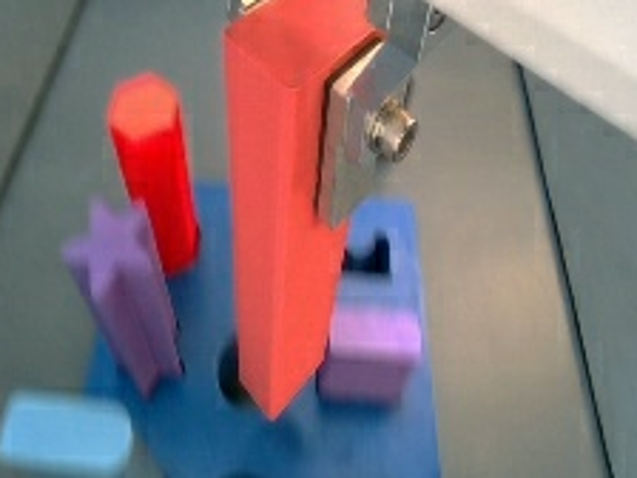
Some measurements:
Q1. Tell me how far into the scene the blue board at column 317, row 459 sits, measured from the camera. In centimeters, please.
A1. Around 27.4 cm.

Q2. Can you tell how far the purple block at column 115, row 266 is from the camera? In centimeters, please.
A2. I'd say 21.0 cm.

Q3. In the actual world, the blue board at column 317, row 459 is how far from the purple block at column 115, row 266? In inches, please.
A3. My estimate is 5.9 in.

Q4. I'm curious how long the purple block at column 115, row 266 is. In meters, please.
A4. I'd say 0.103 m.

